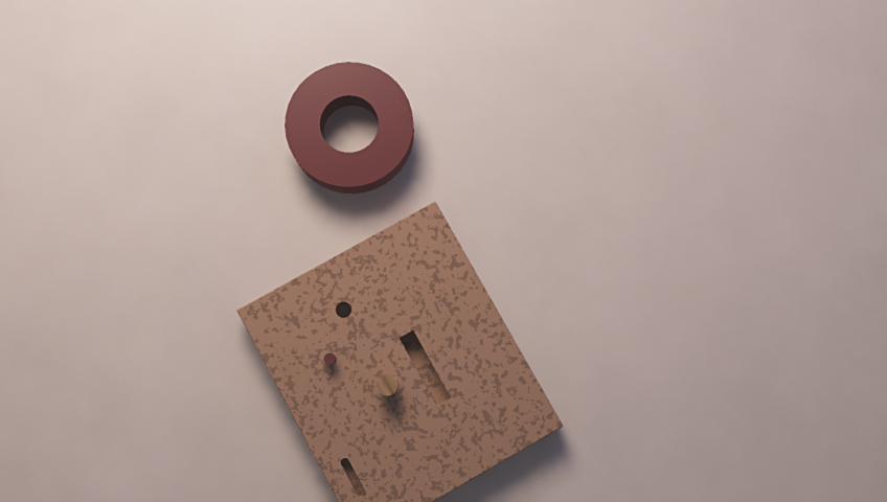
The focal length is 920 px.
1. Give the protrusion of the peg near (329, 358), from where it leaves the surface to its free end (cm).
approximately 0.7 cm
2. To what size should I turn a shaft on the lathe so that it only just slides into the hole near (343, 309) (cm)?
approximately 0.9 cm
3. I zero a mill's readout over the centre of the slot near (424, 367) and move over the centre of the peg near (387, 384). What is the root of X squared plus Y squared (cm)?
approximately 2.1 cm
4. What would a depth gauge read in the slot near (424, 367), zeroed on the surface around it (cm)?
approximately 1.1 cm
